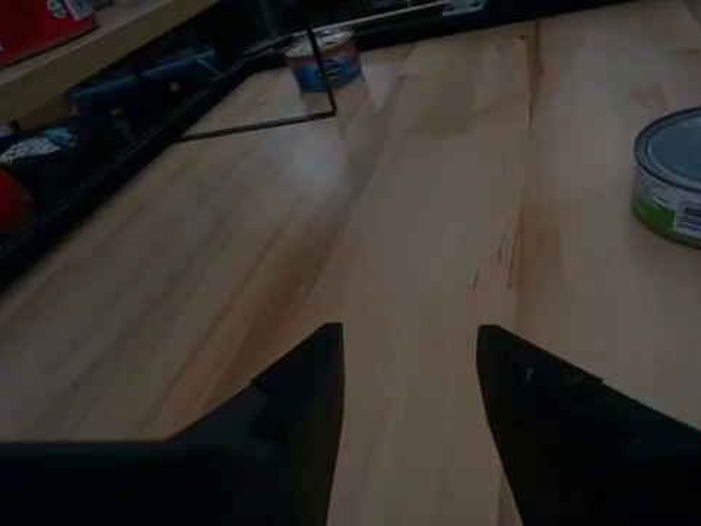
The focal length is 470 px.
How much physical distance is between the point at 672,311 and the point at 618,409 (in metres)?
0.16

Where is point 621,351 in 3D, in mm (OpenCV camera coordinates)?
(109, 36, 184)

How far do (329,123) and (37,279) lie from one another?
277mm

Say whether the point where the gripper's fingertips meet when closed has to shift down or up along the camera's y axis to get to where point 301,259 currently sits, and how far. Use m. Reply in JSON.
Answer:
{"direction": "up", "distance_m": 0.022}

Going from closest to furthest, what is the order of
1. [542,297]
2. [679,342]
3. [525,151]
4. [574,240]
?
[679,342], [542,297], [574,240], [525,151]

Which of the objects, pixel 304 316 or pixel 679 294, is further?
pixel 304 316

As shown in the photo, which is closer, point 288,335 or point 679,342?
point 679,342

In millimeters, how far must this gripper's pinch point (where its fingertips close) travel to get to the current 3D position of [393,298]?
137

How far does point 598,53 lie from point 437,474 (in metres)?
0.41

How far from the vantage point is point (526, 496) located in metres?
0.08

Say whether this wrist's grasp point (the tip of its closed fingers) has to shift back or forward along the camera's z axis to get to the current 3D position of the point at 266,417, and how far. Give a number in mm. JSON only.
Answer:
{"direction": "back", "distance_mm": 45}

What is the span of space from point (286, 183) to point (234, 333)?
16.0 cm

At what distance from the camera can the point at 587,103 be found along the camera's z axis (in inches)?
13.68

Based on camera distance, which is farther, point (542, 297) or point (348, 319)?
point (348, 319)

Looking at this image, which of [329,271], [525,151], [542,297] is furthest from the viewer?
[525,151]

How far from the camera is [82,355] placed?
0.931ft

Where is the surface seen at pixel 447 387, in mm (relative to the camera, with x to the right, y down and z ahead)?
(41, 52, 195)

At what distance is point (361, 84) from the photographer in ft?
1.70

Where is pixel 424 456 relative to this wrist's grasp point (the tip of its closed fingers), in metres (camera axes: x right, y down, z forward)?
(0.012, 0.053, 0.067)

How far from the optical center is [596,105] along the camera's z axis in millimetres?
339

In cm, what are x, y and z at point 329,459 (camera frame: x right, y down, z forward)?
(-0.4, 3.6, 8.7)

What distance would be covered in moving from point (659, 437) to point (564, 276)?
17.9 cm

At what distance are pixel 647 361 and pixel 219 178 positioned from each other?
358 millimetres

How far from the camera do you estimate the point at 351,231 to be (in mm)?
305

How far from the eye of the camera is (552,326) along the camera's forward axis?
8.00 inches

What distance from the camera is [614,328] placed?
0.634 feet

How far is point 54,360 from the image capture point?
0.945ft
